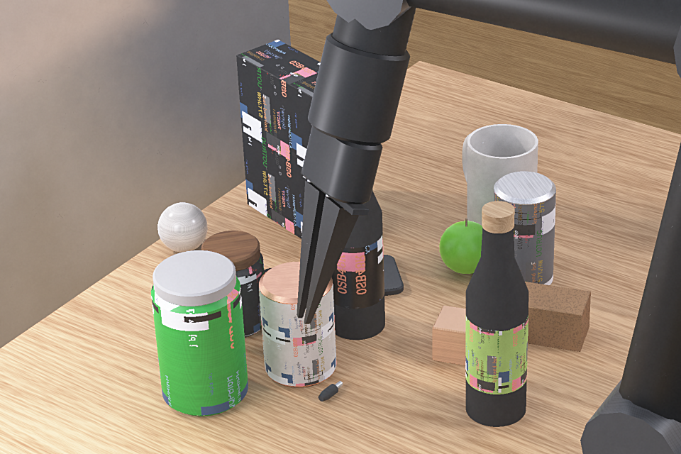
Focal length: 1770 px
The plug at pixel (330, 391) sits 1.77 m from the camera.
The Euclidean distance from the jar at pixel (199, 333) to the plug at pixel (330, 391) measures 0.16 m.
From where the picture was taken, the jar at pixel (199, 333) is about 1.70 m away.
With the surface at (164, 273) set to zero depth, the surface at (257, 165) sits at 0.34 m.
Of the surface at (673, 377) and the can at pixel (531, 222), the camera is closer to the surface at (673, 377).
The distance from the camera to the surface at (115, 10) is 2.23 m.
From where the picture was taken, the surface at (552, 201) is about 1.87 m away.
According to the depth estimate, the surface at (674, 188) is 1.26 m from the camera.
